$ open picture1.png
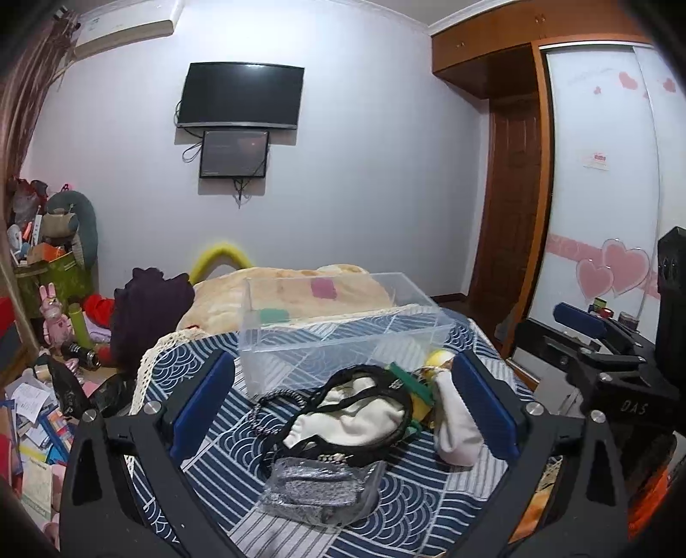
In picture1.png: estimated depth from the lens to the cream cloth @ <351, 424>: 21 centimetres
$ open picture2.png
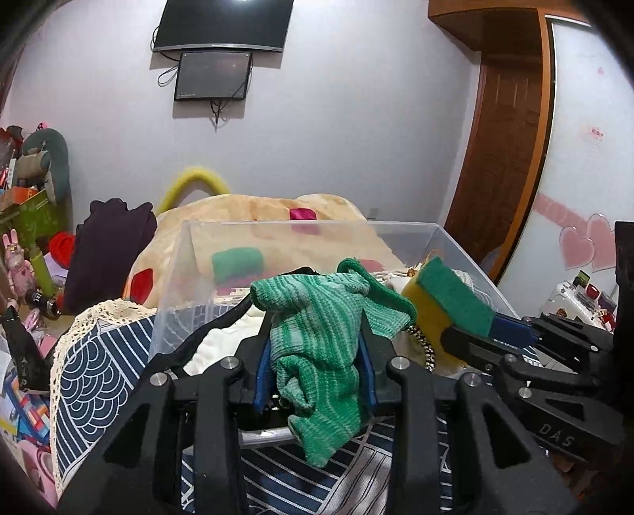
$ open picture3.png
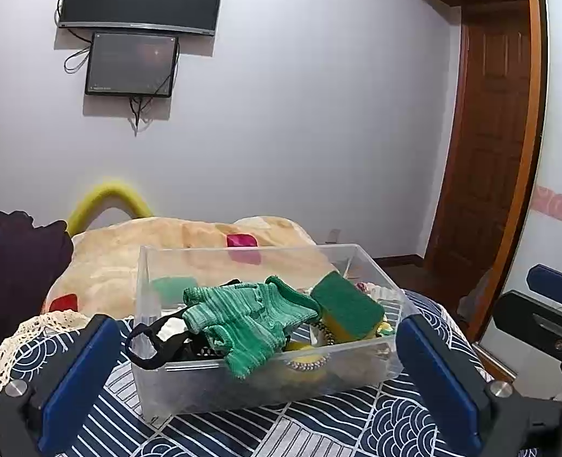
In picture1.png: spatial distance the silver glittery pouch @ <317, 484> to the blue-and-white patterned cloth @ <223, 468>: 10 centimetres
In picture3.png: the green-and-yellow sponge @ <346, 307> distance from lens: 27 centimetres
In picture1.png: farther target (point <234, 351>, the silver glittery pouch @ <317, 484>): Point <234, 351>
